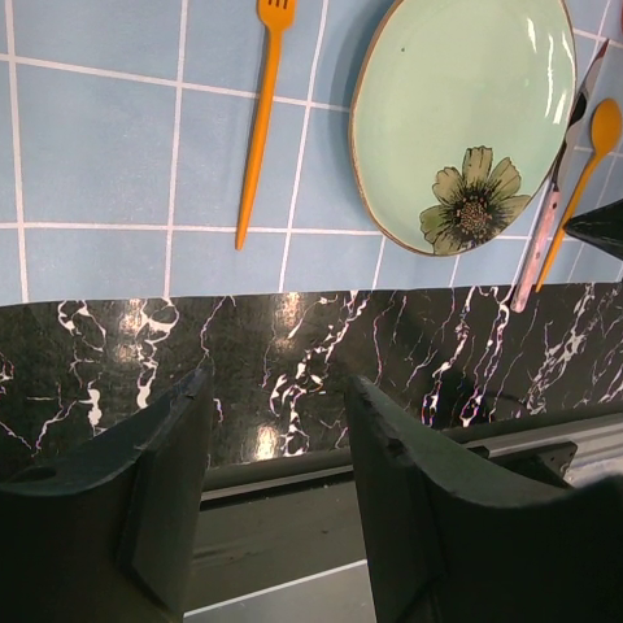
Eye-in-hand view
Operator: Going from the slim orange utensil at pixel <277, 20> to the spoon at pixel <605, 126>, what are the camera-frame left/right, up/down and forward/back distances? Answer in inches.
Robot: 11.2 in right, 0.0 in down and 6.1 in forward.
Operator: Please indicate whether the gripper jaws are to the right or left of the pale green flower-printed plate at pixel <464, 96> in the image.
Robot: Left.
